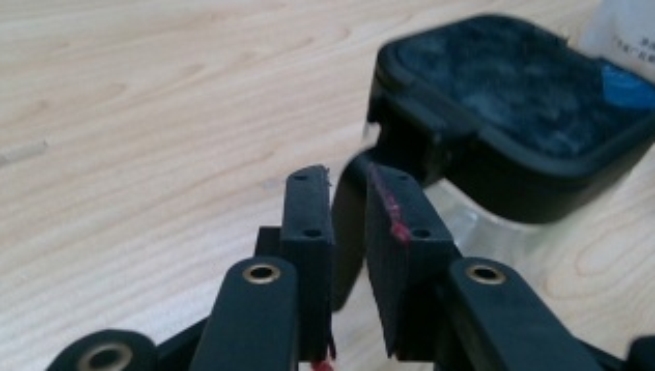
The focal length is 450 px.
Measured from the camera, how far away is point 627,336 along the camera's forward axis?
180mm

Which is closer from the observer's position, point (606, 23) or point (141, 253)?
point (141, 253)

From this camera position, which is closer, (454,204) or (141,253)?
(454,204)

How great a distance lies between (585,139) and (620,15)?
255 mm

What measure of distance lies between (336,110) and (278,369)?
0.22 meters

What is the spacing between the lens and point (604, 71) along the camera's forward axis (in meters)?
0.15

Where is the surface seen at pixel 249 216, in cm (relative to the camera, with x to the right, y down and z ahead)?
(-3.5, 1.4, 20.1)

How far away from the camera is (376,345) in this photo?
0.17 metres

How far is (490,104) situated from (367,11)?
26.3 centimetres

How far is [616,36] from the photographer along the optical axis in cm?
32.2

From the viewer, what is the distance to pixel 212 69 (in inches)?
11.02

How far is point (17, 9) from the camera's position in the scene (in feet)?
1.01

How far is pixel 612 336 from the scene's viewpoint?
179 millimetres

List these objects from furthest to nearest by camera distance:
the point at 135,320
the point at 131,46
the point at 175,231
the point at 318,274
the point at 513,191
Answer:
the point at 131,46 > the point at 175,231 > the point at 135,320 > the point at 513,191 > the point at 318,274

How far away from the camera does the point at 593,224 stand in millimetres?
221

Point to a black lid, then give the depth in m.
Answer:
(515,127), 0.123 m

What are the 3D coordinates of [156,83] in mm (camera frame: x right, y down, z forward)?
(-103, -61, 263)

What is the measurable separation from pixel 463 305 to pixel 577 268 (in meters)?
0.16
